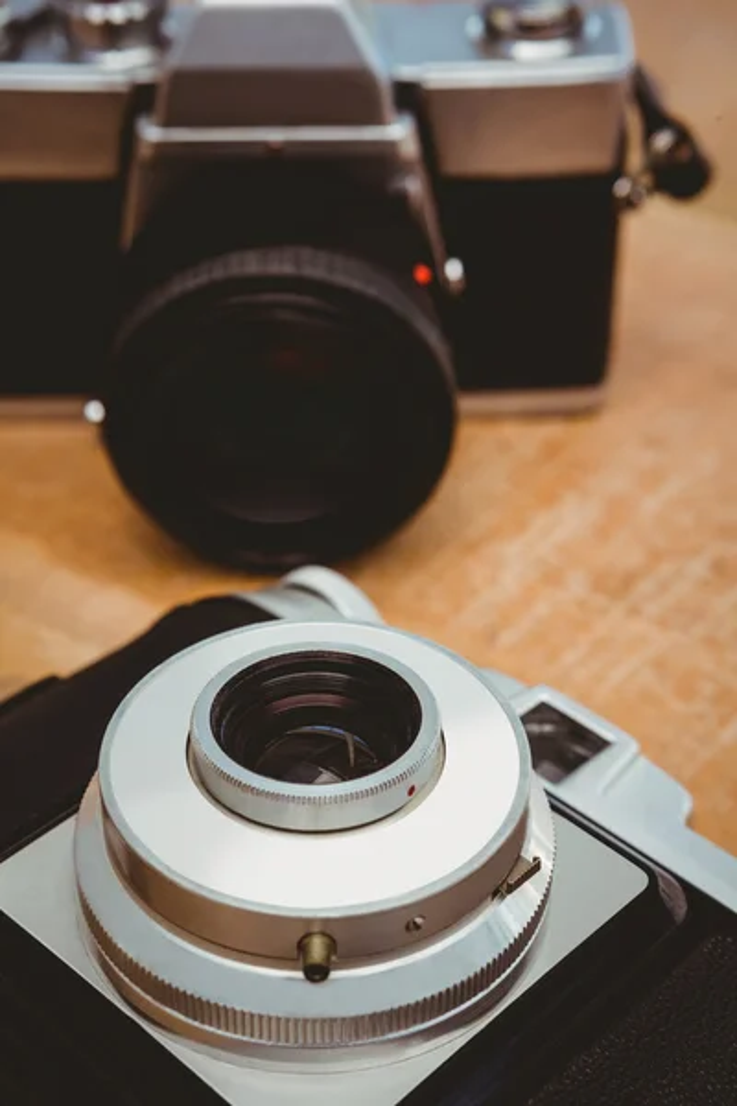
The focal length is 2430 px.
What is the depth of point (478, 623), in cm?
48.2
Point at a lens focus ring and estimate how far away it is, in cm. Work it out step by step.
Pixel: (310, 754)
Edge pixels: (190, 741), (441, 736)
Span in pixels = sqrt((441 - 190)**2 + (741 - 736)**2) = 251 px
True span ~ 3.3 cm
Depth = focal length * true span / span in pixels = 2430 * 3.3 / 251 = 31.9 cm
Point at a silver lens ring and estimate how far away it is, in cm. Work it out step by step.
Pixel: (282, 994)
Edge pixels: (98, 961), (514, 968)
Span in pixels = sqrt((514 - 98)**2 + (968 - 961)**2) = 416 px
True span ~ 5.1 cm
Depth = focal length * true span / span in pixels = 2430 * 5.1 / 416 = 29.8 cm
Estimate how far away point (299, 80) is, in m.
0.472
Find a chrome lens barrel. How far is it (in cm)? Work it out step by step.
Pixel: (312, 841)
Edge pixels: (76, 863), (548, 815)
Span in pixels = sqrt((548 - 76)**2 + (863 - 815)**2) = 474 px
True span ~ 5.9 cm
Depth = focal length * true span / span in pixels = 2430 * 5.9 / 474 = 30.2 cm
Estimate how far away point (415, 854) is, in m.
0.299
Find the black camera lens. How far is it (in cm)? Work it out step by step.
Pixel: (280, 406)
Edge pixels: (104, 428), (450, 391)
Span in pixels = sqrt((450 - 104)**2 + (428 - 391)**2) = 348 px
True span ~ 6.8 cm
Depth = focal length * true span / span in pixels = 2430 * 6.8 / 348 = 47.5 cm
